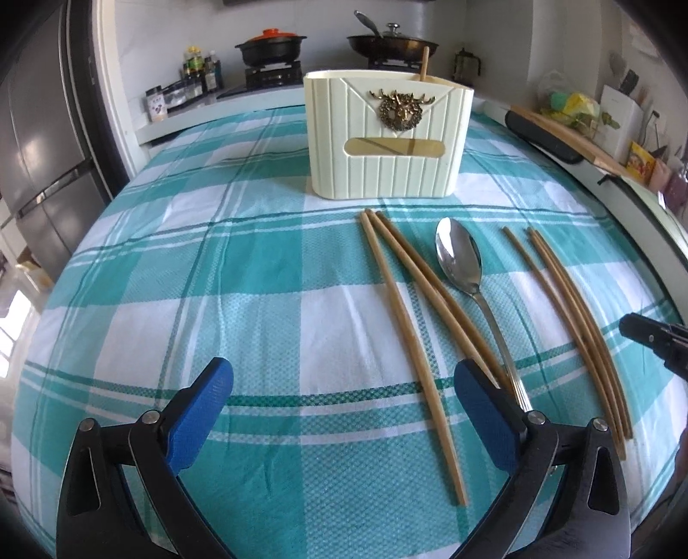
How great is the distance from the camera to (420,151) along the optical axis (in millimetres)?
222

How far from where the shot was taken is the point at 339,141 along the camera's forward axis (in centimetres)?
21.2

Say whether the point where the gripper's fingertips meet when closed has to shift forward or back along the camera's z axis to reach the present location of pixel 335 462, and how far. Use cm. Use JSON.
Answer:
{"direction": "back", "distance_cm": 1.9}

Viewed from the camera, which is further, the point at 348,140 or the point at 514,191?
the point at 514,191

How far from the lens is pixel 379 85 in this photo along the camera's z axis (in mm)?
172

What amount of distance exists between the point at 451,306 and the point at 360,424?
0.325 feet

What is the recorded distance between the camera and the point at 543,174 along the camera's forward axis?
33.2cm

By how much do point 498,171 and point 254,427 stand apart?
1.371 ft

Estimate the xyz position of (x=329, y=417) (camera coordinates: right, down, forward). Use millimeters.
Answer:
(-7, 70, 128)

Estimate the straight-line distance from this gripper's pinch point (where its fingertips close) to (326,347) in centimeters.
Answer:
2.7

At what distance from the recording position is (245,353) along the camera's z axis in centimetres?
15.3

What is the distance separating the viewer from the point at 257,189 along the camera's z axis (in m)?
0.280

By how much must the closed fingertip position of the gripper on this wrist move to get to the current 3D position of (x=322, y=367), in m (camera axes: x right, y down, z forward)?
(-0.011, 0.013, 0.017)

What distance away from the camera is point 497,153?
0.370 metres

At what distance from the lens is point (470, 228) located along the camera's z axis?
22.9 cm

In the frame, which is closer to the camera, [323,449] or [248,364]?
[323,449]

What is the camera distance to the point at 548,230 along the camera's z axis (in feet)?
0.766

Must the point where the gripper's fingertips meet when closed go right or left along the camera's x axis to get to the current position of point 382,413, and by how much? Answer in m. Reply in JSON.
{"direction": "right", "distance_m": 0.022}

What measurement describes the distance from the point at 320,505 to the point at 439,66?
1.445 metres

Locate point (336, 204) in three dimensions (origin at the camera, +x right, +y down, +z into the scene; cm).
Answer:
(-0.5, -7.9, 25.5)

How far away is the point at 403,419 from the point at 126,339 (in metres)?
0.207

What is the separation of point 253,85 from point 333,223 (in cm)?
77.9

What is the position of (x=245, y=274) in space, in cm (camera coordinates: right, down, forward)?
(-7.5, -0.8, 19.7)

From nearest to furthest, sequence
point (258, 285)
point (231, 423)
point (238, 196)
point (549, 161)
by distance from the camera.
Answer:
point (231, 423) < point (258, 285) < point (238, 196) < point (549, 161)

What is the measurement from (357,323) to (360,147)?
15.8 centimetres

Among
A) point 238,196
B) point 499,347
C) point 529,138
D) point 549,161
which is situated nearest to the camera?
point 499,347
